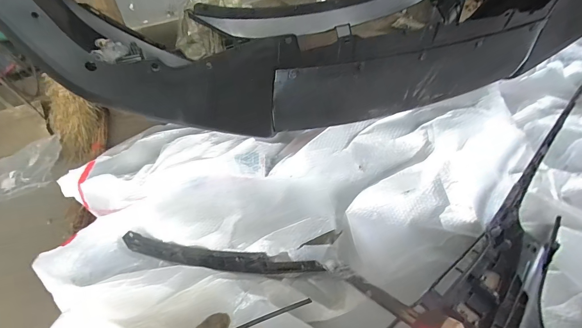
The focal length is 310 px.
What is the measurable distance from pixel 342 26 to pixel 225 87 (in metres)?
0.668

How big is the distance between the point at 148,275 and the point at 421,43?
2.962ft

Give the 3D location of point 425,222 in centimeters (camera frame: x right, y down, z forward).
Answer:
(39.2, 17.1, 90.5)

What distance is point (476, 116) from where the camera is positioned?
37.27 inches

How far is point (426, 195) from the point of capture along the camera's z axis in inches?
35.91

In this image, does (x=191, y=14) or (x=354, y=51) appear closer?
(x=354, y=51)

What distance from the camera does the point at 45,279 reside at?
0.715 metres

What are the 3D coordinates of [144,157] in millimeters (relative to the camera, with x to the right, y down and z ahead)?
(-514, -24, 1096)

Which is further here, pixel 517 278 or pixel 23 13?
pixel 517 278

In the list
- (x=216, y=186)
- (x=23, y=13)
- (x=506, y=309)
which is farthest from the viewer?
(x=216, y=186)

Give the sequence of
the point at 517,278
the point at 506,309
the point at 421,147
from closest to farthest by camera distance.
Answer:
1. the point at 506,309
2. the point at 517,278
3. the point at 421,147

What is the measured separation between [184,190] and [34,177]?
24.09 inches

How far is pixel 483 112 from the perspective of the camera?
94.9 cm

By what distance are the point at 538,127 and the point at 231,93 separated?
1.197m

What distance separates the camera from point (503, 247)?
82.2 centimetres

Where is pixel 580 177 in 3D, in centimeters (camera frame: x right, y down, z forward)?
(92.6, 4.3, 99.8)

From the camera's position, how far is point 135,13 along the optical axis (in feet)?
7.281

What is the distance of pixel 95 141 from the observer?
1271 mm

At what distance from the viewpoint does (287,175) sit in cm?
102.0

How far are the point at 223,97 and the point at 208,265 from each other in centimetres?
45.7

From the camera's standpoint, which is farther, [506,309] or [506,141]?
[506,141]

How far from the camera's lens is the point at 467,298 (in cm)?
68.8

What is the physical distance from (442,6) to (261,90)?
3.015 ft
